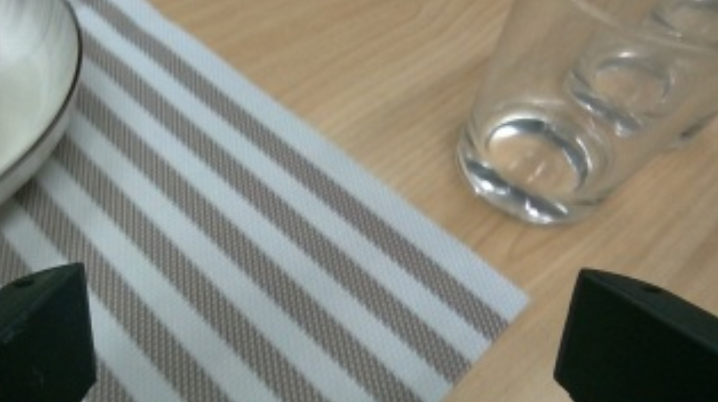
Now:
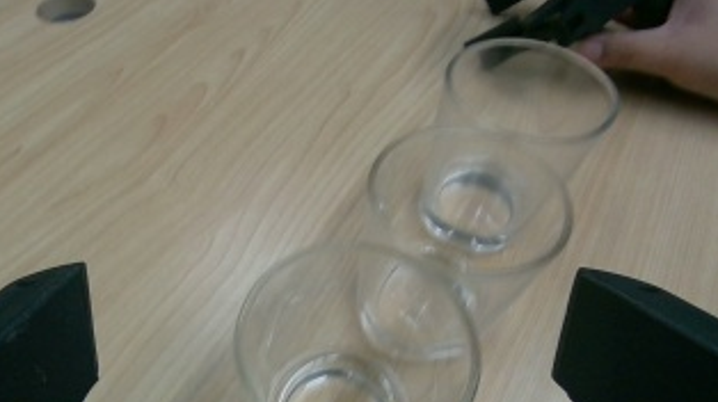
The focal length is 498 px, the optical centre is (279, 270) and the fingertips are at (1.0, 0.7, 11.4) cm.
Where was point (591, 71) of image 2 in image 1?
out of view
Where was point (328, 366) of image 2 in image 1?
[532, 115]
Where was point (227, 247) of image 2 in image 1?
[434, 17]
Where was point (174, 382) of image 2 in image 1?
[373, 101]
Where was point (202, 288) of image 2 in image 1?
[407, 41]
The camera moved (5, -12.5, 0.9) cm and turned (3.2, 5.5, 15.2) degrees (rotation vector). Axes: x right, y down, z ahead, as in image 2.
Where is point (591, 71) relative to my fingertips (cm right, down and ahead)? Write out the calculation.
In image 1: out of view, so can't triangulate
Depth ≈ 22.8 cm
Right of the camera = (x − centre x) × depth / focal length = (591 − 279) × 22.8 / 498 = 14.3 cm
Down from the camera = (y − centre y) × depth / focal length = (71 − 270) × 22.8 / 498 = -9.1 cm
From the fingertips = (right, down, depth) − fingertips = (14.3, -9.1, 22.8) − (1.0, 0.7, 11.4) = (13.3, -9.8, 11.4) cm
Would the fingertips close on that exact spot? no
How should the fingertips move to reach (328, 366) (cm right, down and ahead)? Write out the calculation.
In image 1: (532, 115)
Lens distortion: small
With the camera's turn undone = (532, 115) rotated by (-3.2, -5.5, -15.2) degrees = (429, 99)
Shift in y = 99 − 366 = -267 px
Pixels from centre = 99 − 270 = -171 px
Depth = (focal length × move down − pixels from centre × move ahead) / shift = (498 × (-12.5) − (-171) × 0.9) / (-267) = (-6225 − (-153.9)) / (-267) = -6071.1 / (-267) = 22.7 cm
Right of the camera = (x − centre x) × depth / focal length = (328 − 279) × 22.7 / 498 = 2.2 cm
Down from the camera = (y − centre y) × depth / focal length = (366 − 270) × 22.7 / 498 = 4.4 cm
From the fingertips = (right, down, depth) − fingertips = (2.2, 4.4, 22.7) − (1.0, 0.7, 11.4) = (1.2, 3.7, 11.3) cm
Would the fingertips close on that exact spot? no
